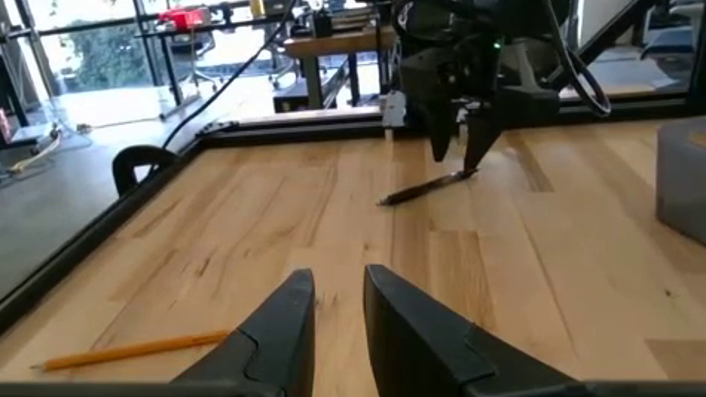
**Which way should I jog the tool to line it up with the orange pencil, left or right? Reply in plain English.**
Left!

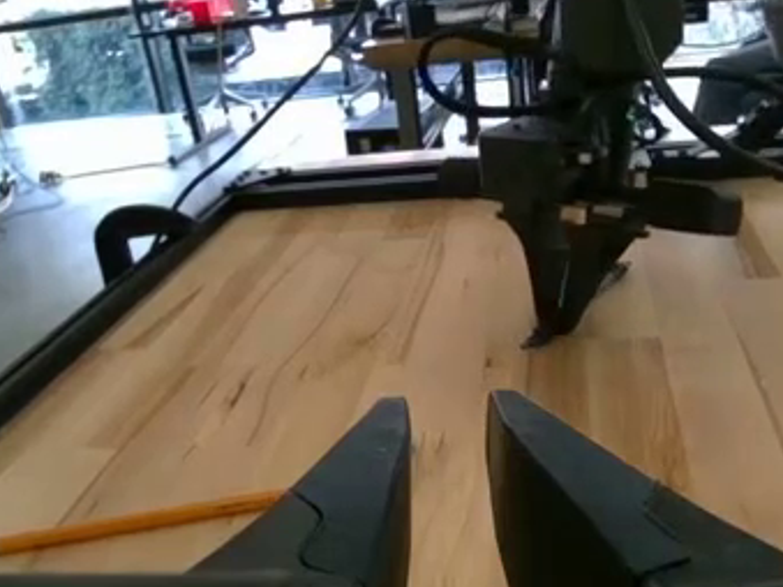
**Which way should I jog the tool to line it up with the orange pencil, left or right? Reply in plain English.**
Left!

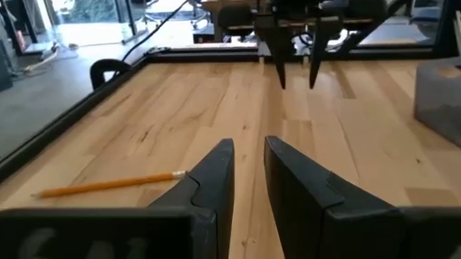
**Which way should I jog the tool to line it up with the orange pencil, left or right? Reply in plain English.**
Left!

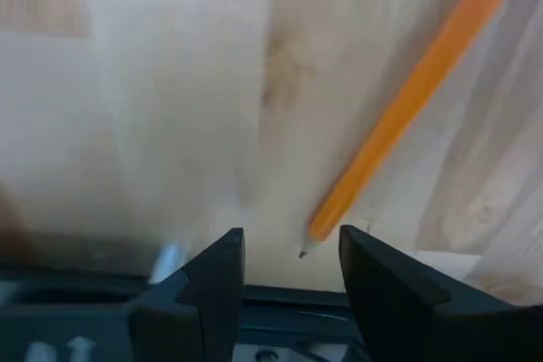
**Which way should I jog the tool to line it up with the orange pencil, left or right? Reply in plain English.**
Right!

